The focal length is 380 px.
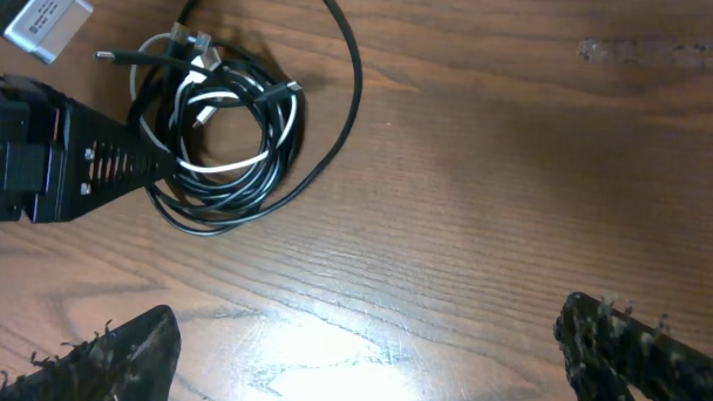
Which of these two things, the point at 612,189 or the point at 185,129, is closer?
the point at 612,189

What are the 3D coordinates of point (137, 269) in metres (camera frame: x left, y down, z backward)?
(0.173, 0.054, -0.300)

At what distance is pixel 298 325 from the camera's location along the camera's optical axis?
0.886 ft

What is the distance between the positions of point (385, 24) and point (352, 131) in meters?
0.08

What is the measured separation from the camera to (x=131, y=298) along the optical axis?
29.8 centimetres

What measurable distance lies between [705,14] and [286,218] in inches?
12.04

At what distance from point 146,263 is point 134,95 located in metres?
0.14

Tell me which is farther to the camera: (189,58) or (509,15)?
(189,58)

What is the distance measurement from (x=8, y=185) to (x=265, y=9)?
0.685 feet

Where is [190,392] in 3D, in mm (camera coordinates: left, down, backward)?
(123, 142, -281)

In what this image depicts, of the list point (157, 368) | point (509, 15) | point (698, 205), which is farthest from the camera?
point (509, 15)

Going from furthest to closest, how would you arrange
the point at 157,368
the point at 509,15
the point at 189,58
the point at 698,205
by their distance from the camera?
the point at 189,58 > the point at 509,15 > the point at 698,205 > the point at 157,368

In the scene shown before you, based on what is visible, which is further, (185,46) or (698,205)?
(185,46)

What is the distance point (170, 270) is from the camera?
0.29m

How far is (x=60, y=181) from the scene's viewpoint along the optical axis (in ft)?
0.68

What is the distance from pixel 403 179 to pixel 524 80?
0.11 m

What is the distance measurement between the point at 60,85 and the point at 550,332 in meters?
0.44

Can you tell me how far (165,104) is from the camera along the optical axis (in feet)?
0.97

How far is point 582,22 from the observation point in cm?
25.3

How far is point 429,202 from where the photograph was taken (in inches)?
10.27

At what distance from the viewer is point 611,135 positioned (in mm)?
242

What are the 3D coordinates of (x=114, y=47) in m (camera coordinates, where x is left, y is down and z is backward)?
(0.209, -0.132, -0.326)

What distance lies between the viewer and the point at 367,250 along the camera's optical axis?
10.46 inches
